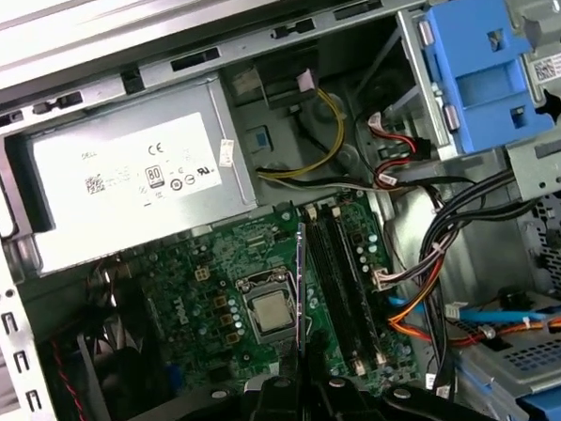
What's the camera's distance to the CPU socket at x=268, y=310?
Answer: Roughly 34.8 cm from the viewpoint.
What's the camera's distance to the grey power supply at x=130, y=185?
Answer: Roughly 21.0 cm from the viewpoint.
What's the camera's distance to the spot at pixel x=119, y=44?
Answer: Roughly 19.0 cm from the viewpoint.
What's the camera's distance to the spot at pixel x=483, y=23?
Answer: Roughly 19.6 cm from the viewpoint.
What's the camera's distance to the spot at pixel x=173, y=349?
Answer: Roughly 35.4 cm from the viewpoint.
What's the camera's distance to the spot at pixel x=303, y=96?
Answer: Roughly 21.5 cm from the viewpoint.
